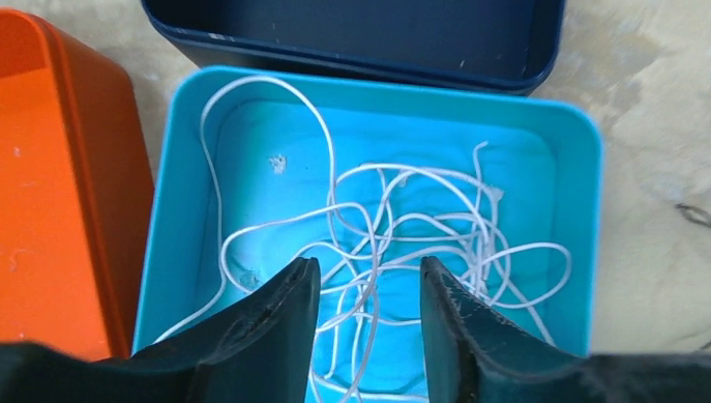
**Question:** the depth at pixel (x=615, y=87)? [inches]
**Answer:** I'd say 9.2 inches.

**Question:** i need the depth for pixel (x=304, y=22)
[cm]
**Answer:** I'd estimate 24.8 centimetres.

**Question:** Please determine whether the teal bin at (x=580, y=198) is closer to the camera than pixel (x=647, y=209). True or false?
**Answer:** True

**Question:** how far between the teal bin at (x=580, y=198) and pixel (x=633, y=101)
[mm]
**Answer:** ~86 millimetres

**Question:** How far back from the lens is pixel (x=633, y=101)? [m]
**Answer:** Depth: 0.232 metres.

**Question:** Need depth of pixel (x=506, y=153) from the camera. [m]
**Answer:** Roughly 0.234 metres from the viewpoint.

